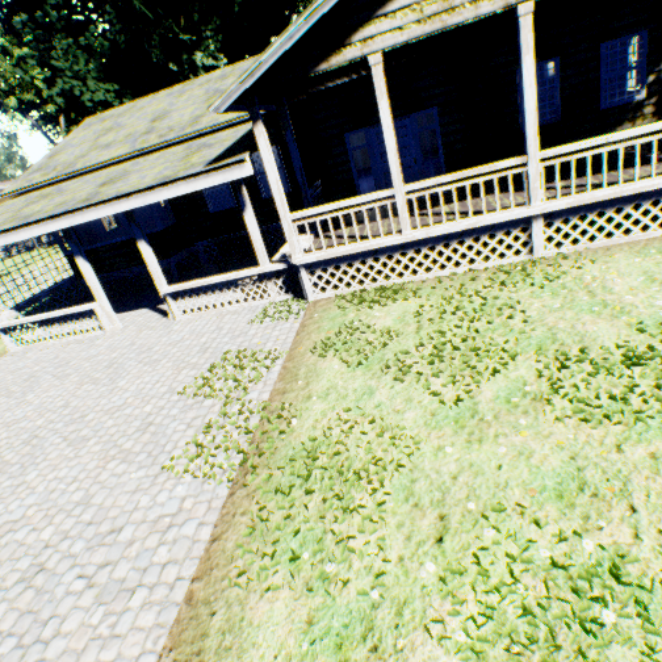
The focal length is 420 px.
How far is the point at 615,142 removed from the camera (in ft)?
39.6

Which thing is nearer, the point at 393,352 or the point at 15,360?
the point at 393,352

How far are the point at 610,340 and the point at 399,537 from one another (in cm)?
409

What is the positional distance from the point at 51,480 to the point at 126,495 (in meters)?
1.67

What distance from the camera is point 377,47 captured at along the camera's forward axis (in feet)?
24.5

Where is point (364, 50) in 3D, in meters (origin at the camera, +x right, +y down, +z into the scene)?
(0.59, -5.09, 7.50)

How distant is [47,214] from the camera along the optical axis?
9851 millimetres

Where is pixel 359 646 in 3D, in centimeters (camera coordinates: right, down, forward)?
(21, 244, 335)

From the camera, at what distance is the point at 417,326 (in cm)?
766

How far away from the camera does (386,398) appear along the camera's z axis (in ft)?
19.7

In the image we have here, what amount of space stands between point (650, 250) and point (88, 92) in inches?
1491

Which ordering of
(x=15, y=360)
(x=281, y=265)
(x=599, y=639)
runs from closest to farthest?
(x=599, y=639) → (x=281, y=265) → (x=15, y=360)

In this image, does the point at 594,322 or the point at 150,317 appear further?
the point at 150,317

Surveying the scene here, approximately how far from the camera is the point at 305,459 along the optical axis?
5326 millimetres

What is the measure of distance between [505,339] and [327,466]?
343cm

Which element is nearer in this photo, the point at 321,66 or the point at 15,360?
the point at 321,66

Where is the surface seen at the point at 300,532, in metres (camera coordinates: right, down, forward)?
(-0.33, 2.07, 4.39)

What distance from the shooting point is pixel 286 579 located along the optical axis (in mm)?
3968

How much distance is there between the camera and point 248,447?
570cm

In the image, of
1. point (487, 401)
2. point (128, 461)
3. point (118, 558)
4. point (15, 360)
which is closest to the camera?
point (118, 558)

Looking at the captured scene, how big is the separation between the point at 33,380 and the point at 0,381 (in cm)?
136

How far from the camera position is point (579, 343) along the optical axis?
6075mm

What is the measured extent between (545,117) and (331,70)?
56.2 feet
